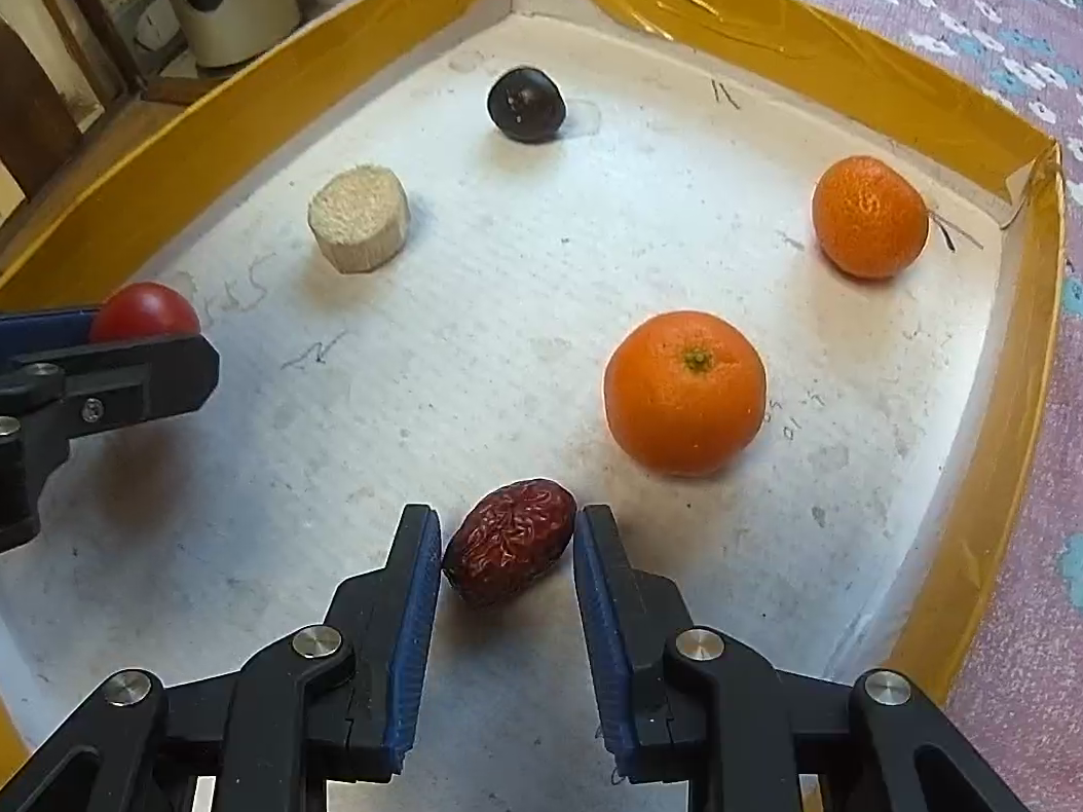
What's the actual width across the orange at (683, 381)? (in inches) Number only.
1.3
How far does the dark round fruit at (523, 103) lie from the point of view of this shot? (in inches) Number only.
7.4
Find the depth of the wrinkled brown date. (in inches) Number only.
4.7
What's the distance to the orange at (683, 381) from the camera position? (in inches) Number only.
4.7
